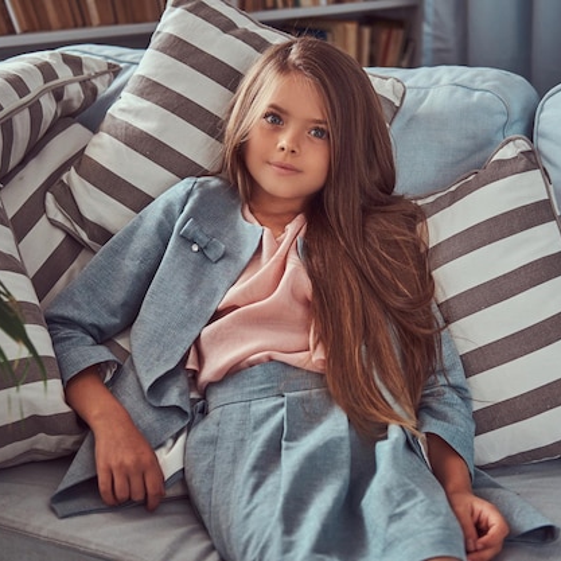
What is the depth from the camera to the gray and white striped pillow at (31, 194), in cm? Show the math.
Edges: (47, 132), (44, 299)
Real size parallel to the image plane ~ 23.8 cm
Apparent size = sqrt((47 - 44)**2 + (299 - 132)**2) = 167 px
Focal length ~ 1160 px
Distance from the camera = focal length * real size / apparent size = 1160 * 23.8 / 167 = 165.3 cm
